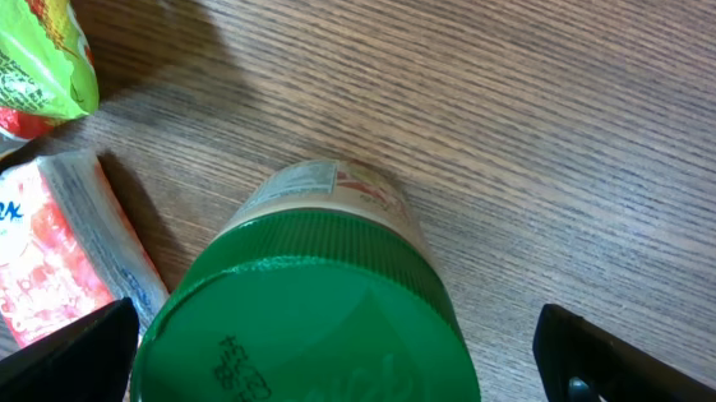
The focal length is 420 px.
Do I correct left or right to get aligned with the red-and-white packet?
left
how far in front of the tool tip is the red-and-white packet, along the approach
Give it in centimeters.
3.6 cm
